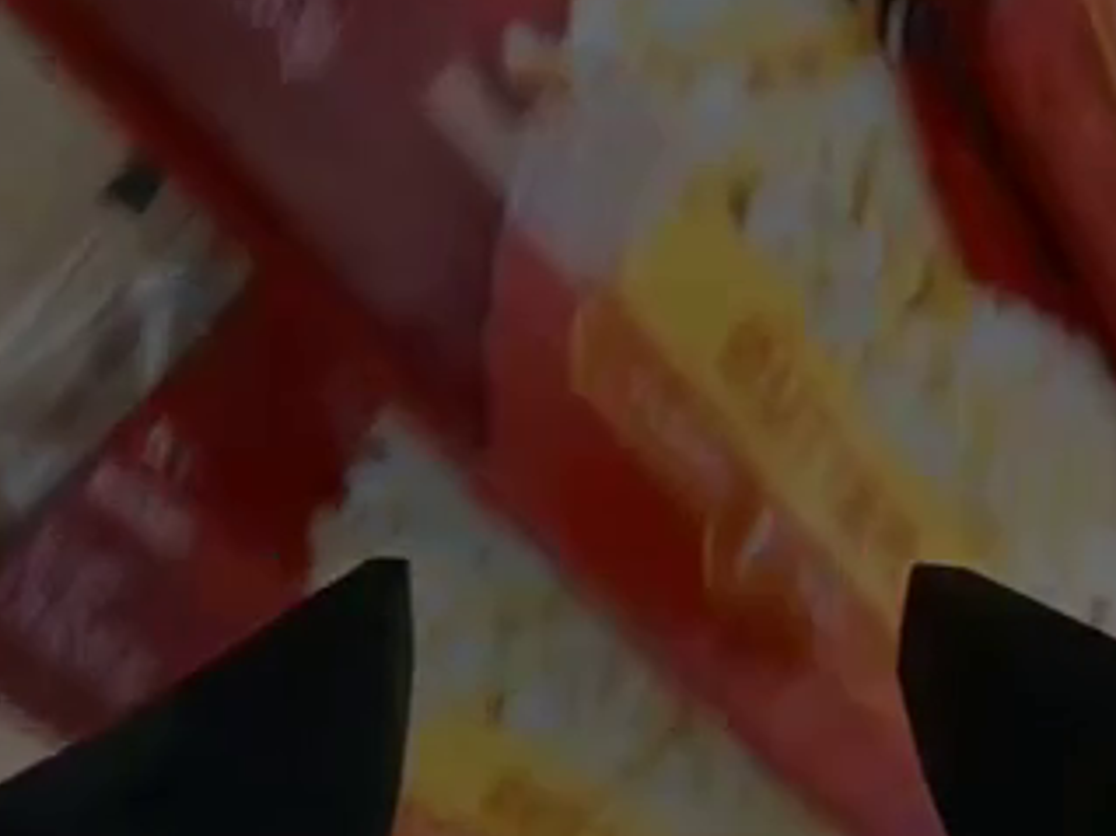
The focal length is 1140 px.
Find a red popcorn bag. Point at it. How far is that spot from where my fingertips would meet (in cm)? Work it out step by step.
Where the fingertips would meet: at (673, 615), depth ≈ 11.0 cm
Red popcorn bag: at (484, 22), depth ≈ 8.6 cm
Ahead = object depth - fingertip depth = 8.6 - 11.0 = -2.4 cm
Right of the fingertips ≈ -1.6 cm
Down from the fingertips ≈ -4.9 cm
Straight-line distance = √(ahead² + right² + down²) = √((-2.4)² + (-1.6)² + (-4.9)²) = 5.7 cm
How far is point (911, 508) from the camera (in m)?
0.117
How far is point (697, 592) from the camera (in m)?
0.107
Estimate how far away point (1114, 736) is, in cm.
7.2
